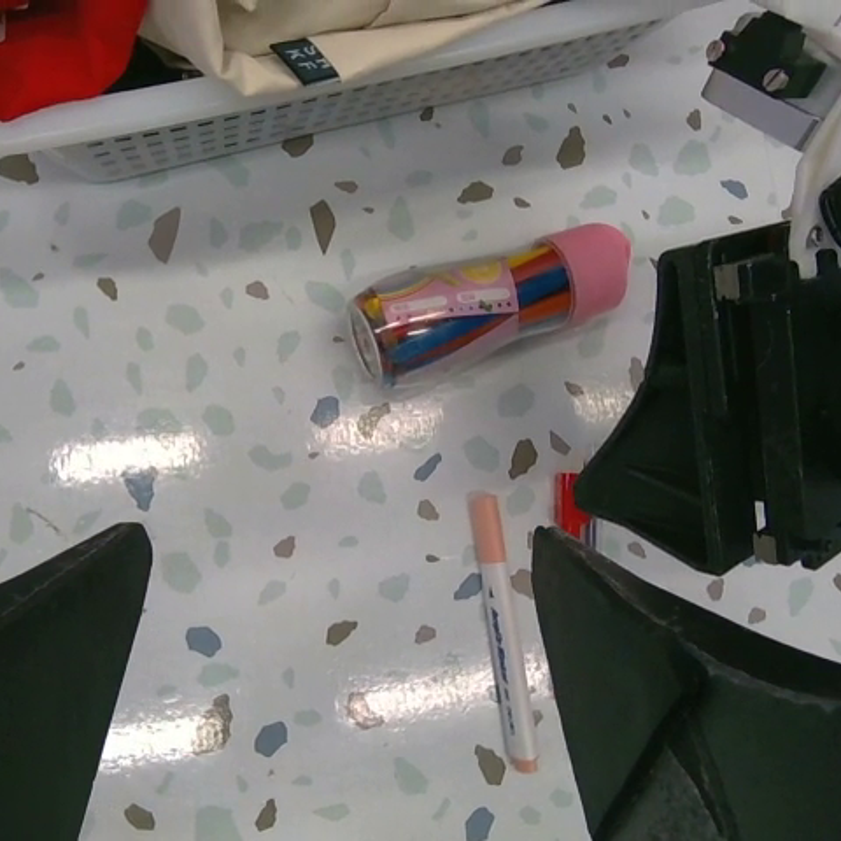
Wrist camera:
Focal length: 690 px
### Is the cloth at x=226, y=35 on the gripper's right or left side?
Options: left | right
left

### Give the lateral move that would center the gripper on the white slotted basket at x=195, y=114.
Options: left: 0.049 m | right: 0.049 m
left: 0.049 m

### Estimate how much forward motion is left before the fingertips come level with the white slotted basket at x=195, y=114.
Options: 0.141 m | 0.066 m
0.141 m

